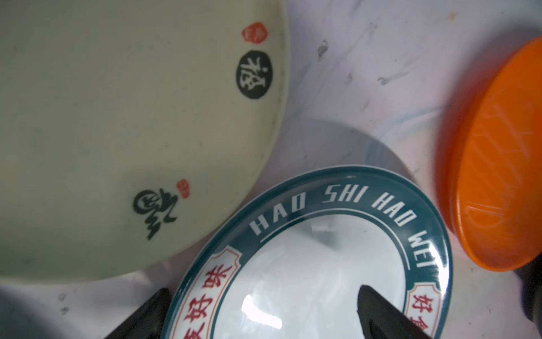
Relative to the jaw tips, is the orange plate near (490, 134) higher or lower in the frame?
Higher

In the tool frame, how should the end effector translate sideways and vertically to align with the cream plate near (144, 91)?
Left by 0.050 m / up by 0.084 m

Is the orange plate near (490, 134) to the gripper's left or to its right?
Right

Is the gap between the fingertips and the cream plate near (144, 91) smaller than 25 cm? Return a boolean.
True

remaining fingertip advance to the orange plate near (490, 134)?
0.069 m

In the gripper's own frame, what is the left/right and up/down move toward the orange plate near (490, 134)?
Right by 0.156 m / up by 0.056 m

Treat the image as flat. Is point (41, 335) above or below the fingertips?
Below

